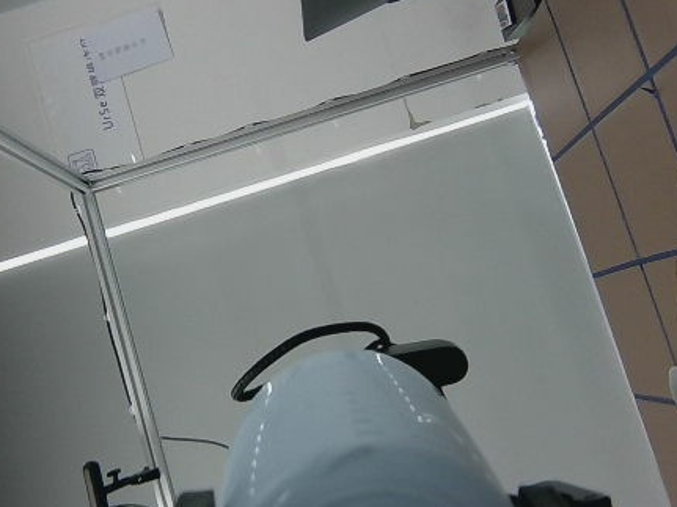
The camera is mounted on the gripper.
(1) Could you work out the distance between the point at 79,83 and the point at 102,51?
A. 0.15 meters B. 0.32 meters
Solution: A
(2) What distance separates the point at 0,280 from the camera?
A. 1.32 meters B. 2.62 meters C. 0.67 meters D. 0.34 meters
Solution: B
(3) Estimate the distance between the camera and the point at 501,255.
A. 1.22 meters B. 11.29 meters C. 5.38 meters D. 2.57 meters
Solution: D
